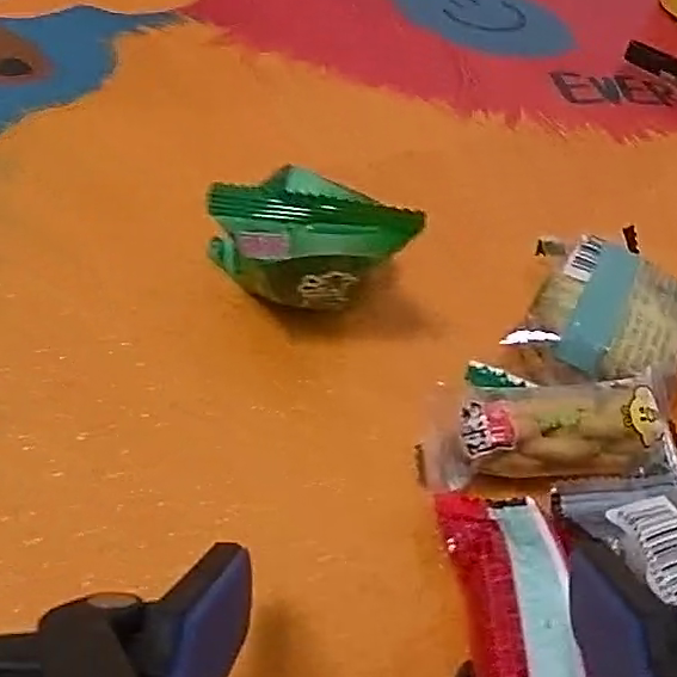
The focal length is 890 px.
Since the green packet located at (311, 252) won't move, the red-and-pale-blue packet located at (525, 658) must go to the left in the image to meet it.
The photo shows the green packet located at (311, 252), relative to the peanut packet located at (561, 431), on the left.
For the blue-topped cracker pack to be centred across the width of the image, it must move to the left.
